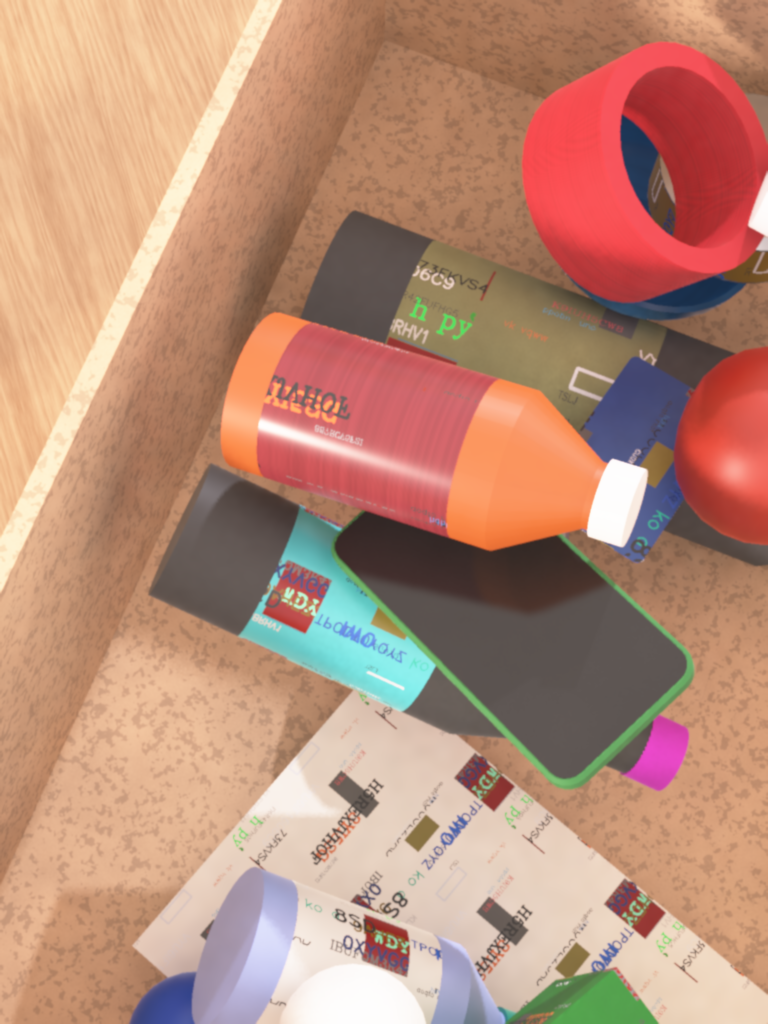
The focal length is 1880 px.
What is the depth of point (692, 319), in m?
0.936
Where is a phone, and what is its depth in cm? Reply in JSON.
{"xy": [524, 638], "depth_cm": 71.3}
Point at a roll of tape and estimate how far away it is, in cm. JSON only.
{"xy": [601, 196], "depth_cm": 73.6}
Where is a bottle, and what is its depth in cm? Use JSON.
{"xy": [418, 440], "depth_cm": 68.7}
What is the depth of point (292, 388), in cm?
70.0
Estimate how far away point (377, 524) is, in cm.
75.0
